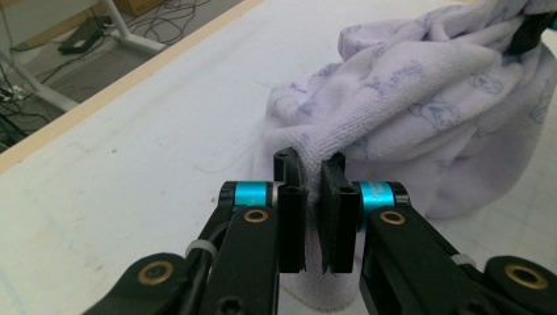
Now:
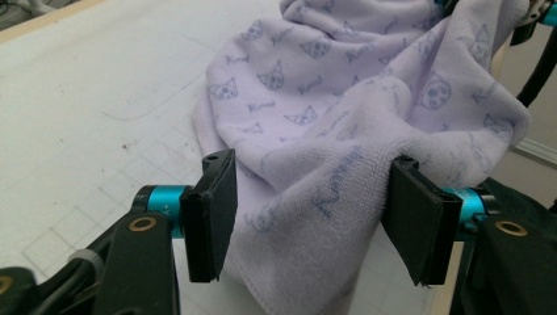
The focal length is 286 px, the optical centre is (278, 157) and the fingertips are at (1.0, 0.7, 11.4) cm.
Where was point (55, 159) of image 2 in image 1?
[159, 211]
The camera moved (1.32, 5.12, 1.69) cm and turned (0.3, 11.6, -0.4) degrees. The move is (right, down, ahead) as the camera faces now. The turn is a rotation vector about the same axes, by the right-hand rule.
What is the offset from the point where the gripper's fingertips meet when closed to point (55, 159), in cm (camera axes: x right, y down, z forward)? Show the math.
In image 1: (159, 211)
Lens distortion: small
Without the rotation = (159, 211) rotated by (-0.3, -11.6, 0.4) degrees = (83, 218)
Disparity in y = 218 - 159 = 59 px
Pixels from centre = 218 - 157 = 61 px
Depth = (focal length * move down - pixels from centre * move ahead) / disparity = (286 * 5.12 - 61 * 1.69) / 59 = (1464.32 - 103.09) / 59 = 1361.23 / 59 = 23.1 cm
Right of the camera ≈ -18.2 cm
Down from the camera ≈ 0.1 cm
From the fingertips = (right, down, depth) - fingertips = (-18.2, 0.1, 23.1) - (1.0, 0.7, 11.4) = (-19.2, -0.6, 11.7) cm
If I closed now, would that point be between the fingertips? no
